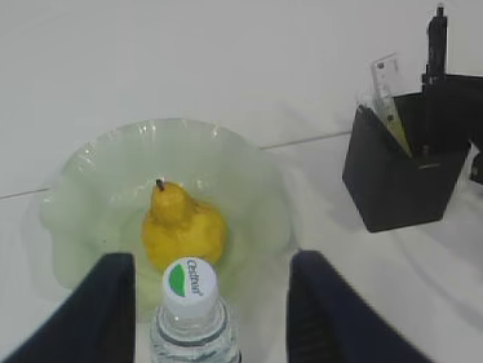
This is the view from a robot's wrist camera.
- how far up or down should you move the gripper, in its own frame, to line up on the bottle? Give it in mm. Leave out the unit. Positive means down.
= 185
- For the bottle, what's the left/right correction for the gripper? Give it in mm. Leave out the unit. Positive means right.
= -7
